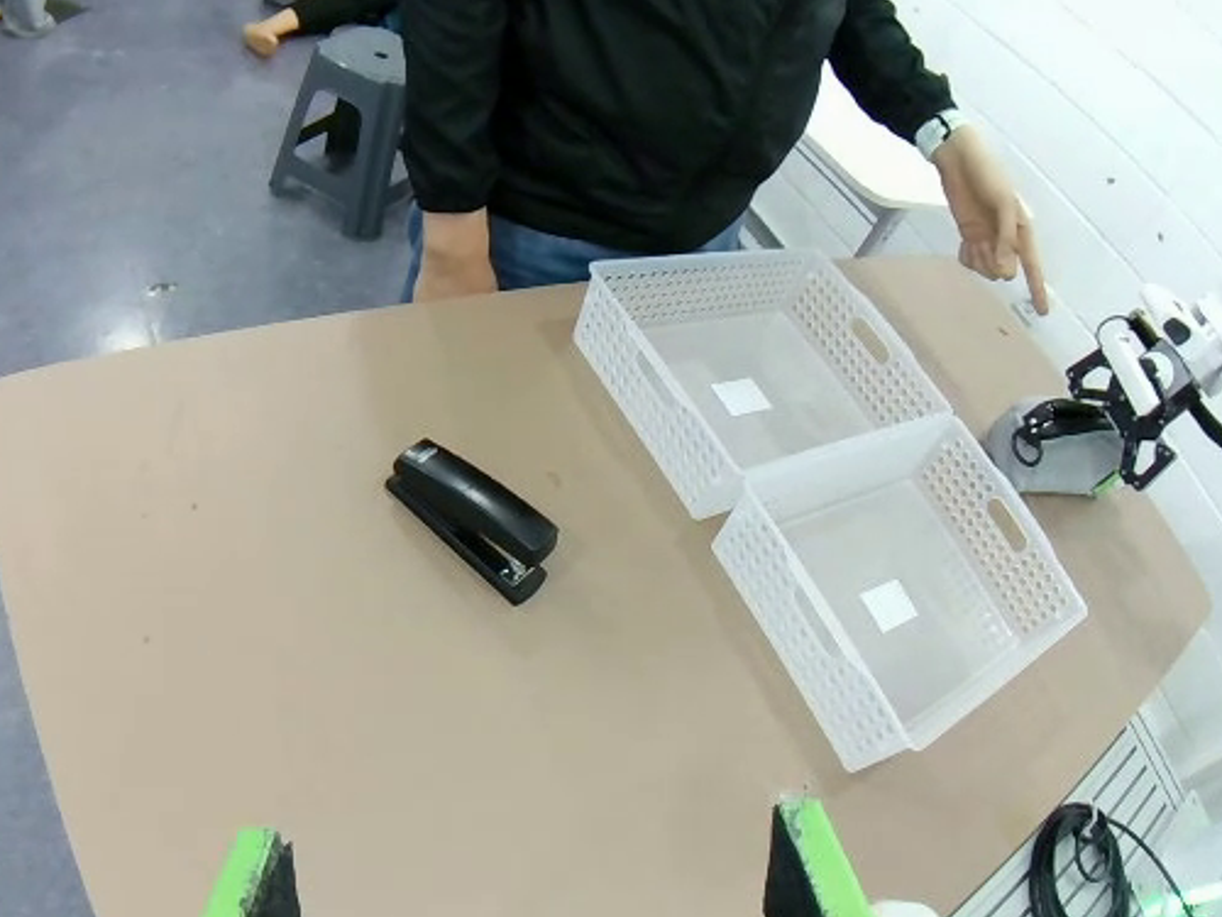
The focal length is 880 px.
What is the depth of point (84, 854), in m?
0.41
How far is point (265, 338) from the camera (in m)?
0.61
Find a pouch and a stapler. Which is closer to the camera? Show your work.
Pouch: at (1059, 441), depth ≈ 74.8 cm
Stapler: at (468, 522), depth ≈ 54.1 cm
Compare the depths: 54.1 < 74.8
Closer: stapler
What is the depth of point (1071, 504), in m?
0.83
